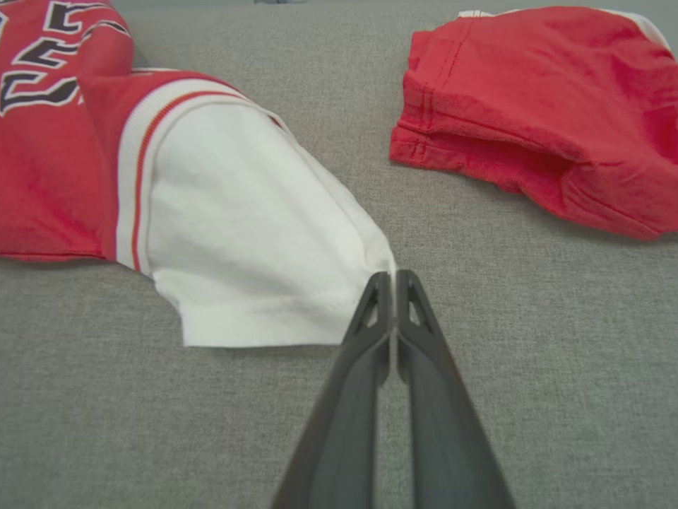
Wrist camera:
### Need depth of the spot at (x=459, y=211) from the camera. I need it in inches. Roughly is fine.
7 in

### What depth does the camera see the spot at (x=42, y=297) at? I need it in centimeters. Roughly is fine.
17 cm

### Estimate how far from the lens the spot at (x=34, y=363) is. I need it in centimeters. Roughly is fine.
16 cm

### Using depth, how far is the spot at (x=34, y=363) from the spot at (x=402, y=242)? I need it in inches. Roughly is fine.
7 in

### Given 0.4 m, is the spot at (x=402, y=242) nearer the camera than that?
yes

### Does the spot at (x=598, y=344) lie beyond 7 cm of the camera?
yes

